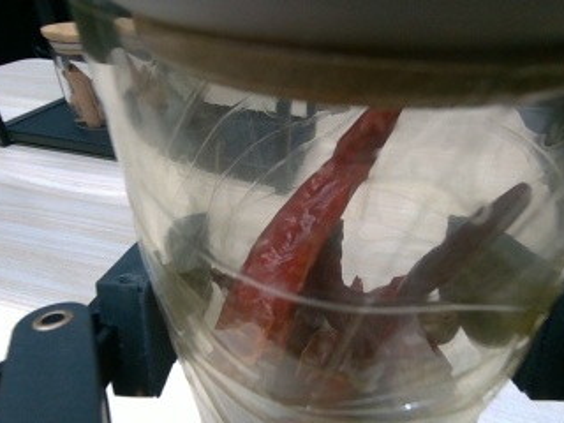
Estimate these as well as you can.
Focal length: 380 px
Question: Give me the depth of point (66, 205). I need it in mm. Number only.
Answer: 305

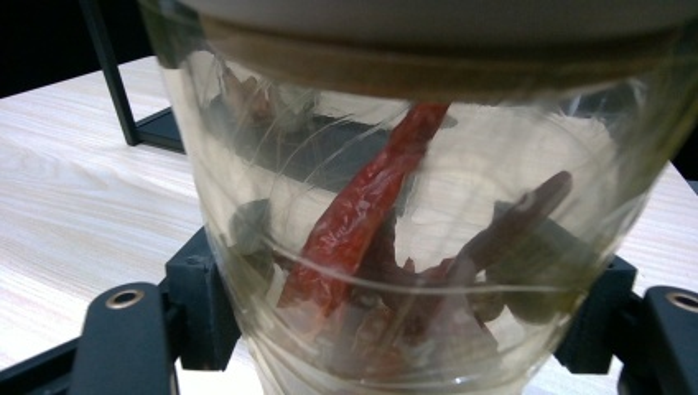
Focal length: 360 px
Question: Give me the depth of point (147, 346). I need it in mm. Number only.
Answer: 54

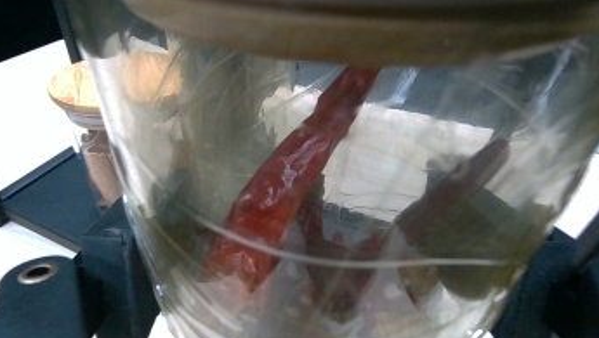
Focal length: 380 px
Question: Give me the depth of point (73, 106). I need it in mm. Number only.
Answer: 180

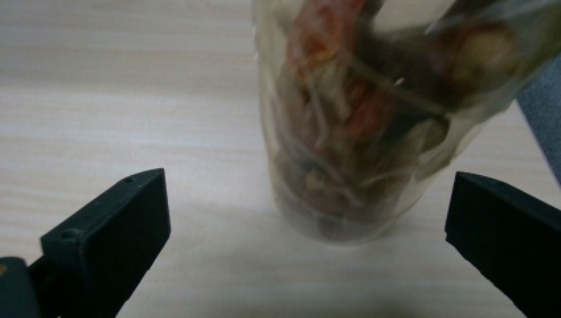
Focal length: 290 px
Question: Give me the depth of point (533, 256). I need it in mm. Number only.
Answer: 63

